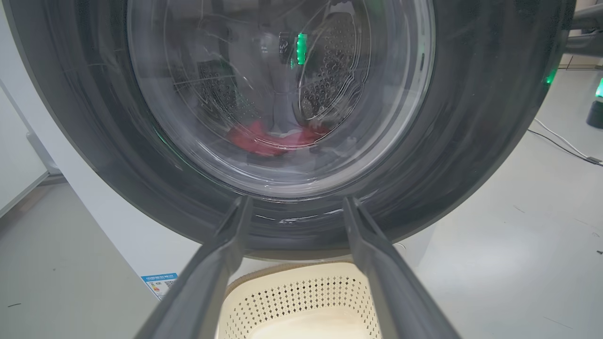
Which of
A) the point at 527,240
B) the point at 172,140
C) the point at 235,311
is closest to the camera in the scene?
the point at 172,140

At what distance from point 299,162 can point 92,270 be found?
61.0 cm

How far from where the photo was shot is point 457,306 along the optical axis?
1.513ft

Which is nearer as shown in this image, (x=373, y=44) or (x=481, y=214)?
(x=373, y=44)

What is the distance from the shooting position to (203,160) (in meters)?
0.311

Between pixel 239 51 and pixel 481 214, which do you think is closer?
pixel 239 51

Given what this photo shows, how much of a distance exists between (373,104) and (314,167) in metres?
0.117

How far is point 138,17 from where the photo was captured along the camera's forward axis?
0.223 metres

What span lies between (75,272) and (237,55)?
670 mm

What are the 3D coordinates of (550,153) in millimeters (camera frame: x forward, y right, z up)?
(982, 1105, 52)

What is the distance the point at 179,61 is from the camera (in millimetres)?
270

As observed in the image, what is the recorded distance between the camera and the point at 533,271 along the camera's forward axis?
52.2cm

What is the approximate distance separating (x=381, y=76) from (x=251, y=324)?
0.469 metres

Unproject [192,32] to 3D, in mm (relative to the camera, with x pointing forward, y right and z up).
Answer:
(262, -125, 152)

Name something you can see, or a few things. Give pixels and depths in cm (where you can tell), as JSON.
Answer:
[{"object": "cable", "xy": [565, 141]}, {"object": "basket", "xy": [302, 291], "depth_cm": 42.7}, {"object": "door", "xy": [471, 117]}]

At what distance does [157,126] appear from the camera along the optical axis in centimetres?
27.5

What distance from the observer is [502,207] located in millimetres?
711

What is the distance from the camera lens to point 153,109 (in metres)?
0.269
